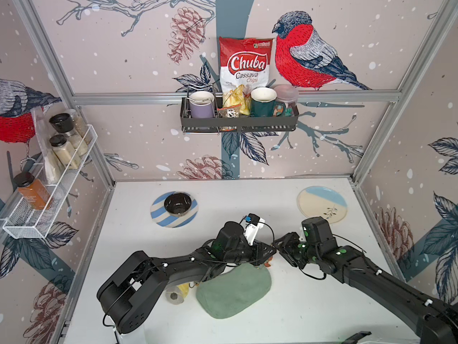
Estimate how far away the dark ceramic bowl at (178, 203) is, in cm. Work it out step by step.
Edges: (164, 203), (192, 203)
Physical size ≈ 11.6 cm
Size in pixels = 192 - 164 = 28 px
Focal length ≈ 260 px
Distance from the camera = focal length · physical size / size in pixels = 260 · 11.6 / 28 = 107.7 cm
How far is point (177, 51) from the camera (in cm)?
86.7
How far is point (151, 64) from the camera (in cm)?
88.3
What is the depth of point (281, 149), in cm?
119.9
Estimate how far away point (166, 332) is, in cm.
81.7
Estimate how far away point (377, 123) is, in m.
1.074
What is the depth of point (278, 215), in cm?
110.1
